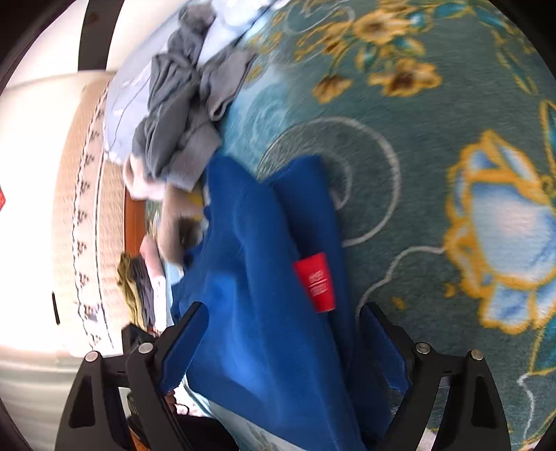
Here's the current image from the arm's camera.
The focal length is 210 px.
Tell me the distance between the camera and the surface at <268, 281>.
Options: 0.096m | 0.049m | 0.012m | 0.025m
0.096m
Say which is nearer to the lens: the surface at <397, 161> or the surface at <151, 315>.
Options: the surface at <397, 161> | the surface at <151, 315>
the surface at <397, 161>
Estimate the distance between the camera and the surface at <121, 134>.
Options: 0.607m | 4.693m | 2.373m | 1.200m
0.607m
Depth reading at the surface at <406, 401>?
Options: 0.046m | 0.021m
0.046m
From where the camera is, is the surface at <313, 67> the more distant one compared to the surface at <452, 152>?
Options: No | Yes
Yes
